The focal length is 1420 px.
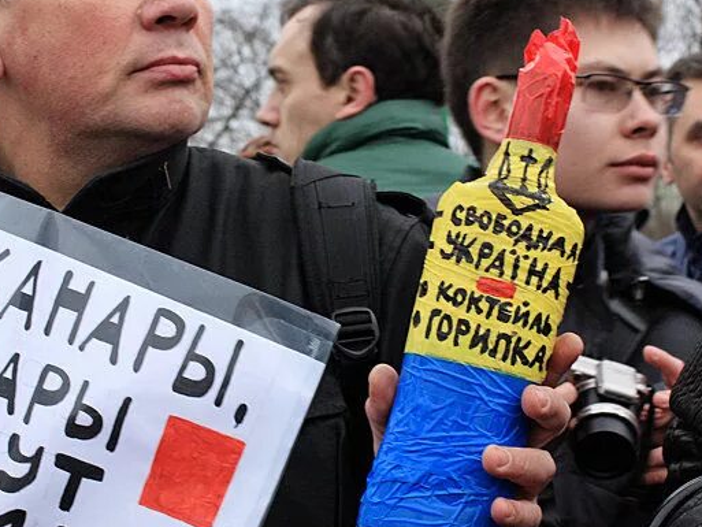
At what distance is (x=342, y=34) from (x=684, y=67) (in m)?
1.47

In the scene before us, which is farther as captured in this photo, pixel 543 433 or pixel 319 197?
pixel 319 197

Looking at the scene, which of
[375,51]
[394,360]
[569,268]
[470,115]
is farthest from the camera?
[375,51]

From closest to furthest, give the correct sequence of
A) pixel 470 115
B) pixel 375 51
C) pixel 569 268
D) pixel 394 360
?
pixel 569 268 < pixel 394 360 < pixel 470 115 < pixel 375 51

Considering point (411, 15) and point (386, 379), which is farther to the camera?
point (411, 15)

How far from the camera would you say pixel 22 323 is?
6.62 ft

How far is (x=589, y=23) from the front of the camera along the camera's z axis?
11.2 ft

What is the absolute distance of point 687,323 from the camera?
3.15 m

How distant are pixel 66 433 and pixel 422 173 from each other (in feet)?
7.20

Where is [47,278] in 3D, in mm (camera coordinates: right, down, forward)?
(-437, 22, 2034)

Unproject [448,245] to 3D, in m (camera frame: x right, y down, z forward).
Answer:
(0.12, -0.02, 1.80)

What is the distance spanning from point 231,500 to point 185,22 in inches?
33.7

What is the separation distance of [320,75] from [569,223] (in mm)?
2826

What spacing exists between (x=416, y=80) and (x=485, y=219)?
275cm

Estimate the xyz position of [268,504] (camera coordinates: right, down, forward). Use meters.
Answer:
(-0.11, 0.33, 1.93)

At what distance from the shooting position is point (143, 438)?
194 centimetres

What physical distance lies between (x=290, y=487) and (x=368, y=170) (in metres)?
2.06

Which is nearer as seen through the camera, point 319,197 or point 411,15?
point 319,197

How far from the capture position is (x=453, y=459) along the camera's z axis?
1.78m

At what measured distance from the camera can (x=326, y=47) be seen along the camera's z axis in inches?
180

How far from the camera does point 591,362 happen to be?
227 centimetres

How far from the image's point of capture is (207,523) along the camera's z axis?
193cm

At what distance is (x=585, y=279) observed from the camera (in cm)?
325
